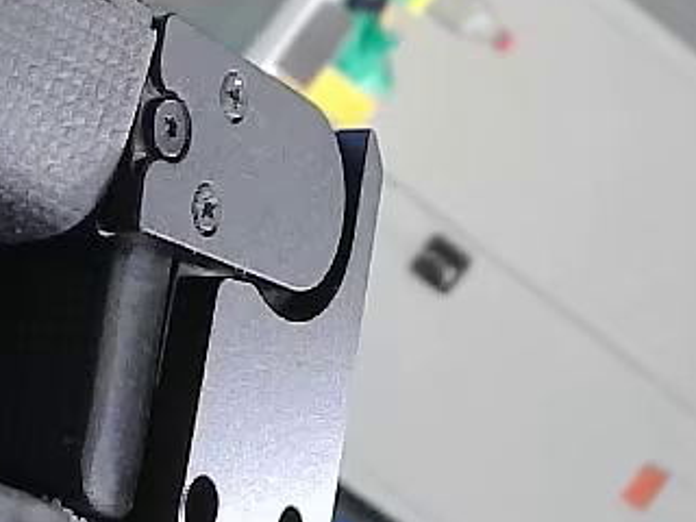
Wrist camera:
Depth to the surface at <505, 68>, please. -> Approximately 6.0 ft
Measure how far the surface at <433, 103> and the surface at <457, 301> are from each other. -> Approximately 0.8 ft
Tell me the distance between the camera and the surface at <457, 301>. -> Approximately 6.1 ft
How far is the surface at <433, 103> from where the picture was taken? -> Approximately 6.0 ft
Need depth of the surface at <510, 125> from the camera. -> Approximately 6.0 ft
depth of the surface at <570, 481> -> Approximately 6.3 ft
